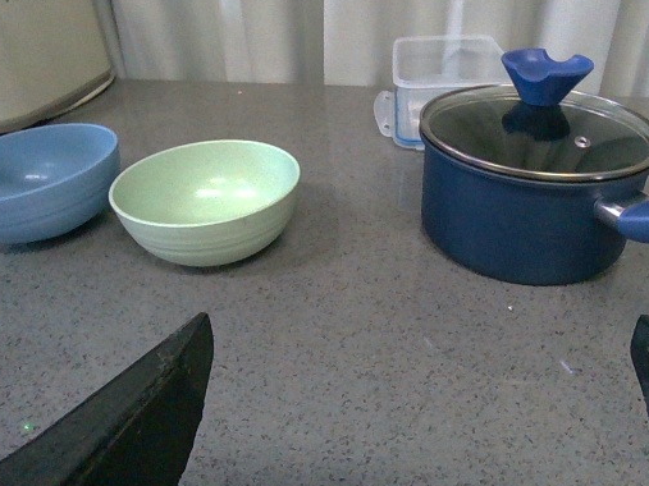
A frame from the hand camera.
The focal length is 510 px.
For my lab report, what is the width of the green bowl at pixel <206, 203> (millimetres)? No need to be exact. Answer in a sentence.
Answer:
The real width of the green bowl at pixel <206, 203> is roughly 124 millimeters.
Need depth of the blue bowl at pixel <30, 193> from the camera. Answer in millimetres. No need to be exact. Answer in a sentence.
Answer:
The distance between the lens and the blue bowl at pixel <30, 193> is 343 millimeters.
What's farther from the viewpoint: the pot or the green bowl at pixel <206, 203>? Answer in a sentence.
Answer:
Of the pair the pot and the green bowl at pixel <206, 203>, the one farther out is the green bowl.
